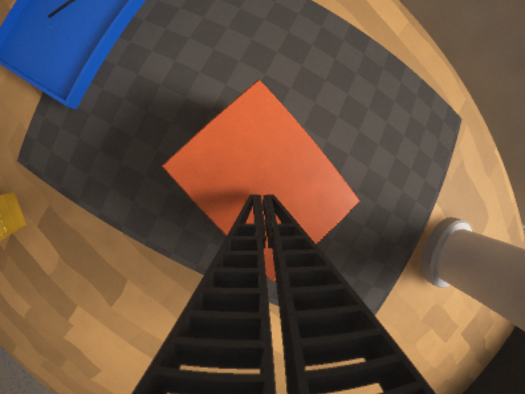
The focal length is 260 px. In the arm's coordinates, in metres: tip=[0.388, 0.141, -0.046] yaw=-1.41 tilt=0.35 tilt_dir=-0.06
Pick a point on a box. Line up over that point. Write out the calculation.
Box: pixel (260, 165)
Spot straight below the gripper: (259, 197)
Gap right in the image ≈ 0.001 m
Gap up in the image ≈ 0.018 m
Image right, in the arm's axes = (cos(yaw), sin(yaw)) = (cos(-1.41), sin(-1.41)) = (0.160, -0.987)
Image up, in the arm's axes = (-sin(yaw), cos(yaw)) = (0.987, 0.160)
Move = gap right * image right + gap up * image up = 0.001 * (0.160, -0.987) + 0.018 * (0.987, 0.160) = (0.018, 0.002) m
New position = tip + move = (0.388, 0.141) + (0.018, 0.002) = (0.406, 0.143) m
Distance to move = sqrt(0.018^2 + 0.002^2) = 0.018 m
Lined up before moving (within 0.02 m)? 0.018 < 0.02, so yes
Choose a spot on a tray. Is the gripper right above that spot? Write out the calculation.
Tray: pixel (78, 21)
Spot straight below the gripper: (259, 197)
Gap right in the image ≈ -0.175 m
Gap up in the image ≈ 0.170 m
Image right, in the arm's axes = (cos(yaw), sin(yaw)) = (cos(-1.41), sin(-1.41)) = (0.160, -0.987)
Image up, in the arm's axes = (-sin(yaw), cos(yaw)) = (0.987, 0.160)
Move = gap right * image right + gap up * image up = -0.175 * (0.160, -0.987) + 0.170 * (0.987, 0.160) = (0.140, 0.200) m
New position = tip + move = (0.388, 0.141) + (0.140, 0.200) = (0.528, 0.341) m
Distance to move = sqrt(0.140^2 + 0.200^2) = 0.244 m
Lined up (within 0.02 m)? 0.244 >= 0.02, so no
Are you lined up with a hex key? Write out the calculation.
Hex key: pixel (70, 0)
Spot straight below the gripper: (259, 197)
Gap right in the image ≈ -0.191 m
Gap up in the image ≈ 0.201 m
Image right, in the arm's axes = (cos(yaw), sin(yaw)) = (cos(-1.41), sin(-1.41)) = (0.160, -0.987)
Image up, in the arm's axes = (-sin(yaw), cos(yaw)) = (0.987, 0.160)
Move = gap right * image right + gap up * image up = -0.191 * (0.160, -0.987) + 0.201 * (0.987, 0.160) = (0.168, 0.221) m
New position = tip + move = (0.388, 0.141) + (0.168, 0.221) = (0.556, 0.362) m
Distance to move = sqrt(0.168^2 + 0.221^2) = 0.278 m
Lined up (within 0.02 m)? 0.278 >= 0.02, so no
